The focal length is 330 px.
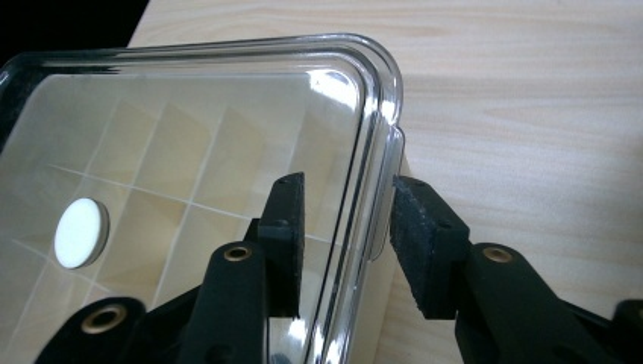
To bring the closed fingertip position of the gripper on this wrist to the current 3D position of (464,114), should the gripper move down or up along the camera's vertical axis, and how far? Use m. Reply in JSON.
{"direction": "up", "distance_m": 0.048}

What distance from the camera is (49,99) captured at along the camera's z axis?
0.25m

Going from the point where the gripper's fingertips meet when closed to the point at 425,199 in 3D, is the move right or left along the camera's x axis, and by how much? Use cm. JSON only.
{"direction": "right", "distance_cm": 1.8}

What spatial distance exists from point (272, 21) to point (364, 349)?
256mm

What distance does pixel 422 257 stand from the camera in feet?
0.26

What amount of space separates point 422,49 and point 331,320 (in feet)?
0.59

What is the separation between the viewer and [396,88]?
10.7cm

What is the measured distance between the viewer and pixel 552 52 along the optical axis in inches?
7.04

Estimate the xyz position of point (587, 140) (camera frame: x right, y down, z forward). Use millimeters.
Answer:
(131, -21, 160)

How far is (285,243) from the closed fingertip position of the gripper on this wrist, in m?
0.04

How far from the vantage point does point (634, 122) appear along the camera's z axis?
15.5cm

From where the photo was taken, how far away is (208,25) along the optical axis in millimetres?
318

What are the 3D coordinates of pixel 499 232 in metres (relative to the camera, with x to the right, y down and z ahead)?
(0.090, 0.025, 0.164)

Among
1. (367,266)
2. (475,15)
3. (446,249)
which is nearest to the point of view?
(446,249)

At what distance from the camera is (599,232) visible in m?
0.15

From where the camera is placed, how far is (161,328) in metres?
0.06

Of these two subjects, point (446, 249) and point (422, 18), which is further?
point (422, 18)

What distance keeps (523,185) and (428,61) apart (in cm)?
9.6

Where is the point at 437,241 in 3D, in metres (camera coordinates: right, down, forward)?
(0.026, 0.013, 0.073)

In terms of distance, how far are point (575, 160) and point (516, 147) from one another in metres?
0.03

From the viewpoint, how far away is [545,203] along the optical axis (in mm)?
160

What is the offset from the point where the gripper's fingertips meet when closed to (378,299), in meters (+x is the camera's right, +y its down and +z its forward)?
(0.019, 0.049, 0.047)

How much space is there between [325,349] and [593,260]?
0.421ft

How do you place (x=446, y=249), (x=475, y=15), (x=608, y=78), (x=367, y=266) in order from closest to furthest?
(x=446, y=249) < (x=367, y=266) < (x=608, y=78) < (x=475, y=15)

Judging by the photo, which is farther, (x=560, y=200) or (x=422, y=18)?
(x=422, y=18)

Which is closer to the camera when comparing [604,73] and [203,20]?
[604,73]

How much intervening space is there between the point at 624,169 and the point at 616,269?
46 millimetres
